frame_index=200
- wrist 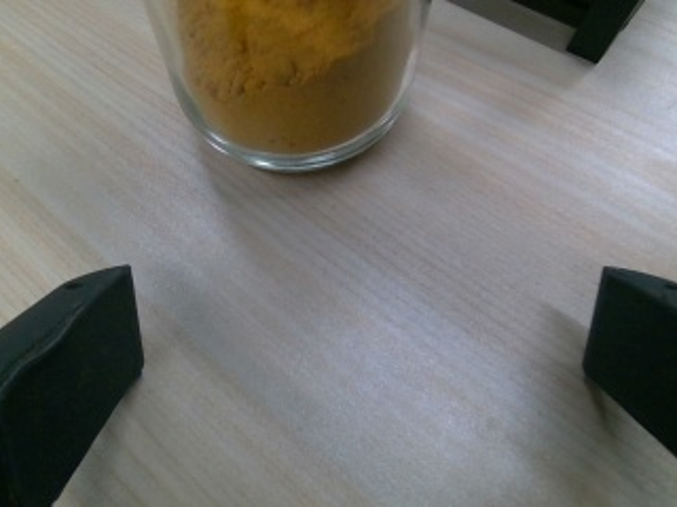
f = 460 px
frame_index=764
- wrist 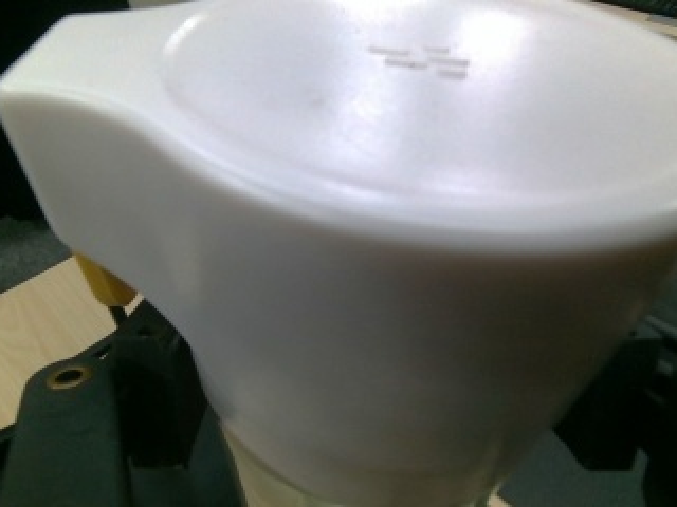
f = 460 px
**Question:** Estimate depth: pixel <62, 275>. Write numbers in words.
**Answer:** fifty-nine centimetres

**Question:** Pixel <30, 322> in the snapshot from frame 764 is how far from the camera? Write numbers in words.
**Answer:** fifty-four centimetres

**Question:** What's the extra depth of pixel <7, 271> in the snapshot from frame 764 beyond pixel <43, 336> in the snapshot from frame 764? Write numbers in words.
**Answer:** seventy-four centimetres

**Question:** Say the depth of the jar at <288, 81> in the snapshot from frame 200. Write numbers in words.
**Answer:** eight centimetres

